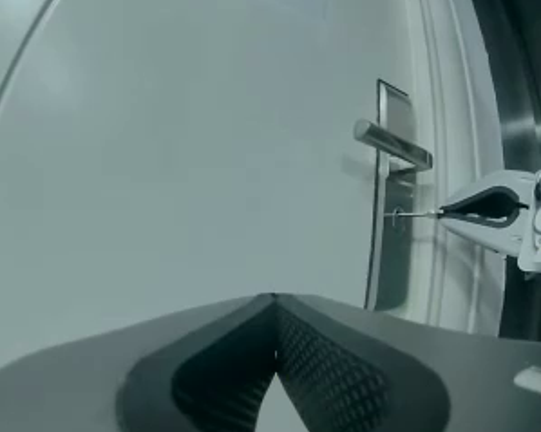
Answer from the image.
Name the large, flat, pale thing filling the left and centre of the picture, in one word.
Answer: Door
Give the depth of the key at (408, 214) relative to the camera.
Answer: Around 13.9 inches.
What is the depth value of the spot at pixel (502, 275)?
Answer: Around 17.2 inches.
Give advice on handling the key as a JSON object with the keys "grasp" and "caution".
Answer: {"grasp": "pinch the key firmly by its outer end and keep it in line with the lock", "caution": "turn it gently and avoid bending it sideways"}
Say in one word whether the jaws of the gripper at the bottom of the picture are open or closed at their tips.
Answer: Closed
